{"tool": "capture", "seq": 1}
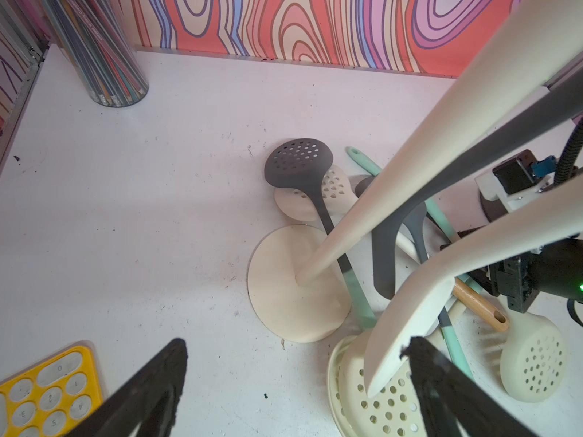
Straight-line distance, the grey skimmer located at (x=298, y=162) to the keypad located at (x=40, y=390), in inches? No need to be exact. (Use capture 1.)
13 in.

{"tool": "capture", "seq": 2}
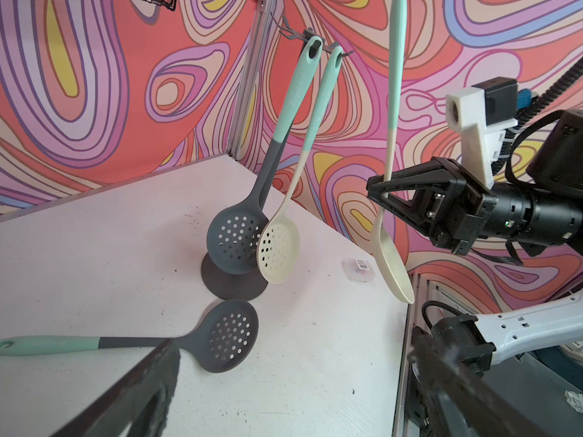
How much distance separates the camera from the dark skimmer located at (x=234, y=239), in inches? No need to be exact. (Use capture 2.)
16 in.

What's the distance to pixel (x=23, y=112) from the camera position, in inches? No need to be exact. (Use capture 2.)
16 in.

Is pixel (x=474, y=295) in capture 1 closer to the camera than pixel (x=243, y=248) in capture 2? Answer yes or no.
Yes.

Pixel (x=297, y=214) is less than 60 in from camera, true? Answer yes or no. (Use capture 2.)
Yes.

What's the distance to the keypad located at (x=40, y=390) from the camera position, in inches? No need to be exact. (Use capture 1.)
9 in.

